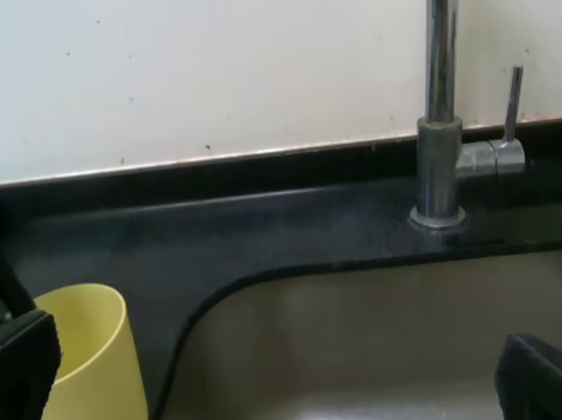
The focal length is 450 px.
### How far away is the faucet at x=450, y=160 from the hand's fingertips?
approximately 0.331 metres

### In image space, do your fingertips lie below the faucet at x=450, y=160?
yes

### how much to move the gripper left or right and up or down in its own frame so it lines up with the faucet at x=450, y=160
right: 0.143 metres / down: 0.087 metres

